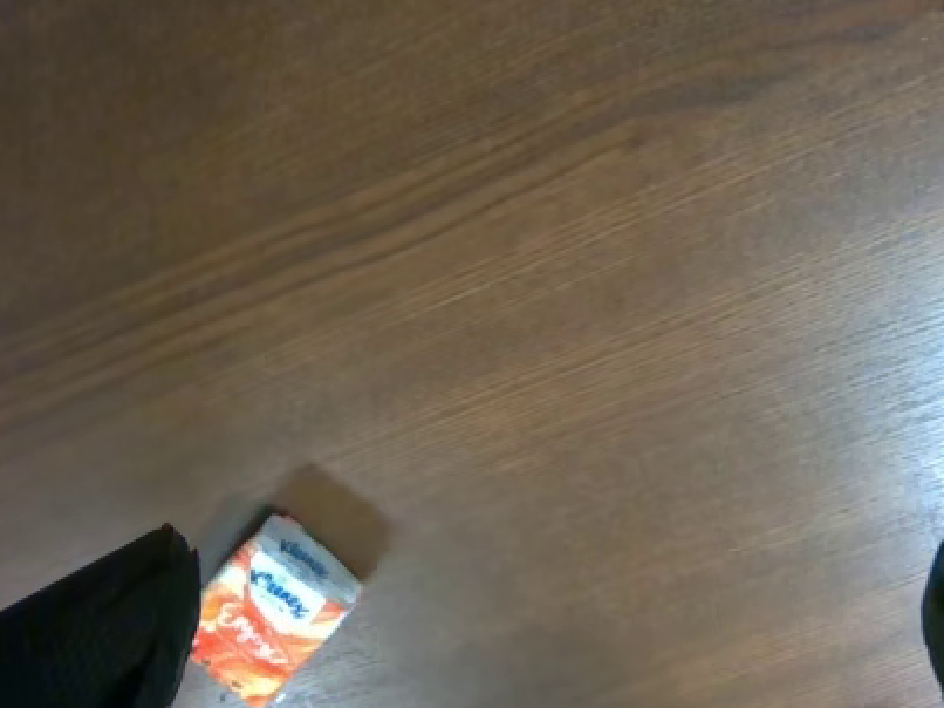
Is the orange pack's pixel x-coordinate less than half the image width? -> Yes.
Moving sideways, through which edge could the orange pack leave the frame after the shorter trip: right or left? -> Left.
